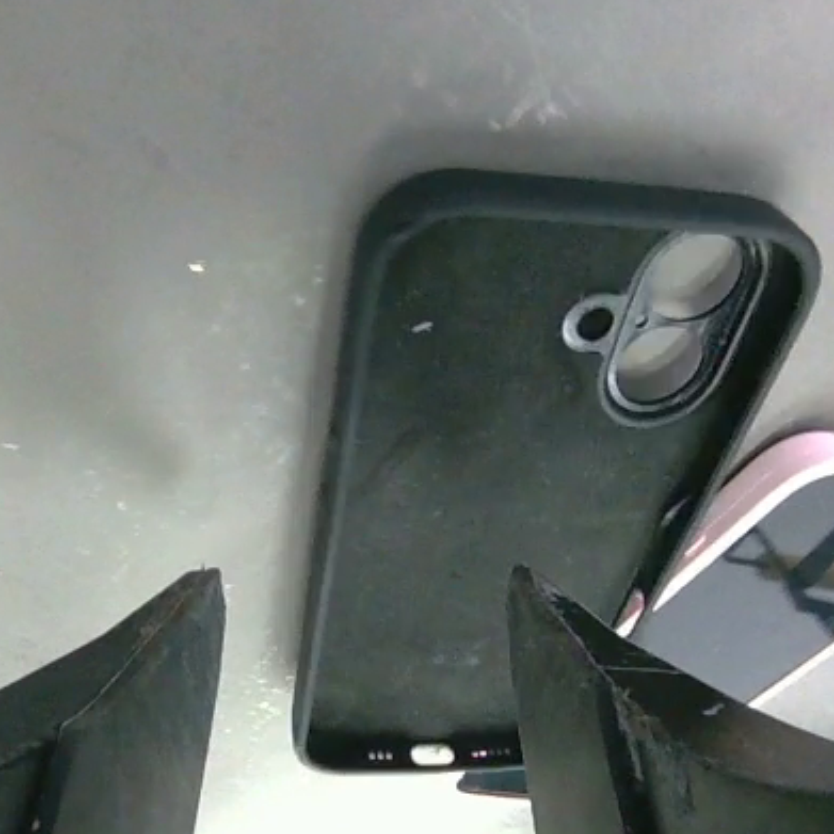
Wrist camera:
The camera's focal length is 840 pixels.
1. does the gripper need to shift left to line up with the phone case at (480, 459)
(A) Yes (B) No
B
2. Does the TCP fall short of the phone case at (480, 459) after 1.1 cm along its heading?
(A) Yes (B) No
A
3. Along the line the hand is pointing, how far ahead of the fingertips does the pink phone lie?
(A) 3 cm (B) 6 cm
A
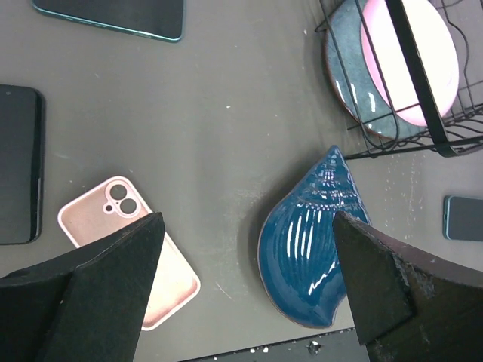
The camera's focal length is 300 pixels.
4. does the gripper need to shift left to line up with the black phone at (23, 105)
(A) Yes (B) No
A
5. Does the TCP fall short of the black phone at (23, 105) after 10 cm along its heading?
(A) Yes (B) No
A
